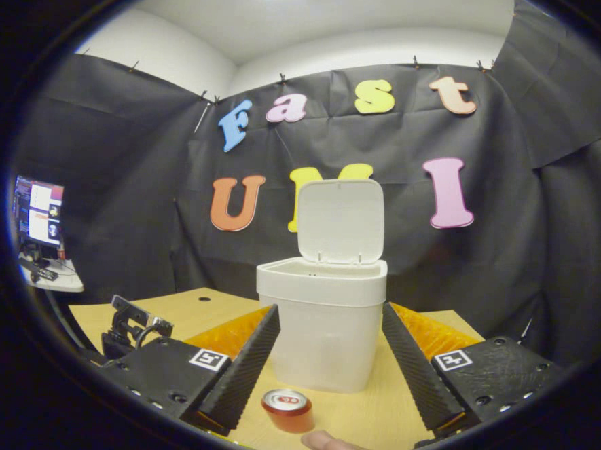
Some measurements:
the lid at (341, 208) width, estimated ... 0.194m
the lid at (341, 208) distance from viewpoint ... 0.465m
